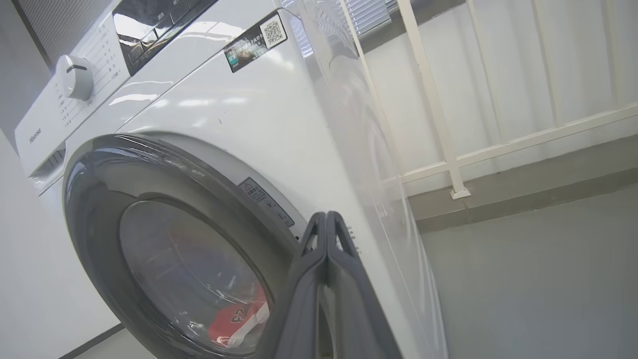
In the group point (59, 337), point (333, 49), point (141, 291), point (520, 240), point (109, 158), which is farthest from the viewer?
point (59, 337)

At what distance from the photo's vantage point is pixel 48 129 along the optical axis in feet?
1.191

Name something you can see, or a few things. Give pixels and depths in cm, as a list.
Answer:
- white railing (434, 100): 87.3 cm
- control knob (74, 77): 29.0 cm

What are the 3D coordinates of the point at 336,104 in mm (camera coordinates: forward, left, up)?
(268, -19, 84)

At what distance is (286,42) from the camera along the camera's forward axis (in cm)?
21.2

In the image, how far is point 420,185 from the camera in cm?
104.0

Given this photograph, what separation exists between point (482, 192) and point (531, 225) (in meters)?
0.195

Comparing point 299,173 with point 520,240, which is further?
point 520,240

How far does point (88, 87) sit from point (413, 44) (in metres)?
0.898

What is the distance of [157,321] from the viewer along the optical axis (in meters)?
0.427

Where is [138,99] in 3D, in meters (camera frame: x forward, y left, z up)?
(0.284, 0.215, 0.097)

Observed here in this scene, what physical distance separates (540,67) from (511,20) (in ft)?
0.601

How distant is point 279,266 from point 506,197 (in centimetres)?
94.1

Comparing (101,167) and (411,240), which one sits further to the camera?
(411,240)

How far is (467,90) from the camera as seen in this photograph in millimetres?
864

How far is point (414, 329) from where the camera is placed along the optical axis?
0.297 metres

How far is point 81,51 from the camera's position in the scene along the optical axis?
0.993ft

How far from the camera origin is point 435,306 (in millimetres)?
549
